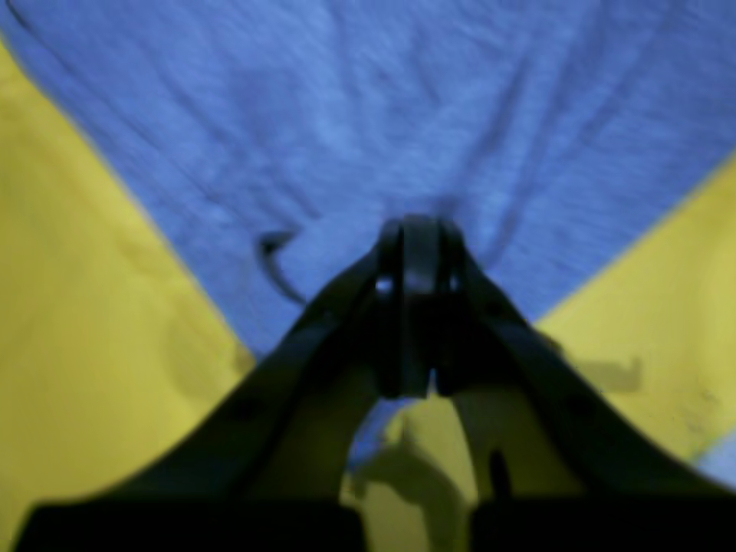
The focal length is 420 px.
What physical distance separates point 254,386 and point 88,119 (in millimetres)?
240

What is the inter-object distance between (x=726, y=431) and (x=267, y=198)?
23.2cm

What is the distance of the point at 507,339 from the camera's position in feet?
0.250

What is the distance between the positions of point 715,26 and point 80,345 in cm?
34.6

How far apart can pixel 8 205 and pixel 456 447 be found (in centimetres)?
28.4

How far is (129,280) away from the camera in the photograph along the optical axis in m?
0.237

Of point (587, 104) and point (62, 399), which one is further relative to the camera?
point (62, 399)

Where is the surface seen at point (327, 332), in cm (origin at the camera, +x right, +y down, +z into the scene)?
(-0.8, 1.1, 8.4)

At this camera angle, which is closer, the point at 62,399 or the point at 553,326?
the point at 553,326

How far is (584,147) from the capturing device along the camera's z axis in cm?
17.2

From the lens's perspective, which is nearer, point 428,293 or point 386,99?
point 428,293

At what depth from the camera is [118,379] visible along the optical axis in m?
0.240

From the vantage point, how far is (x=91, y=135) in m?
0.243

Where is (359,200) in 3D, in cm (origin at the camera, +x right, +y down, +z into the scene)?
(-0.3, -3.6, 20.1)

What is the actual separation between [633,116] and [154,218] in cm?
23.8

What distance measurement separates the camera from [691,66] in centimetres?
16.1

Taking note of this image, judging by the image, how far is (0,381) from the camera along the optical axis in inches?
10.40

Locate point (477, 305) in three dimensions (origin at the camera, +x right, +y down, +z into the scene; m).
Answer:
(0.024, 0.006, 0.088)

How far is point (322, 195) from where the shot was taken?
0.206 meters

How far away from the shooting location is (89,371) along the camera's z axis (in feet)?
0.806

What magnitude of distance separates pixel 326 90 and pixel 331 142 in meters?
0.026

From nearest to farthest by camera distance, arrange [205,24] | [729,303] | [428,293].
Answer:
[428,293] < [729,303] < [205,24]

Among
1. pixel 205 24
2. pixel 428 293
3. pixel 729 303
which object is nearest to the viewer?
pixel 428 293
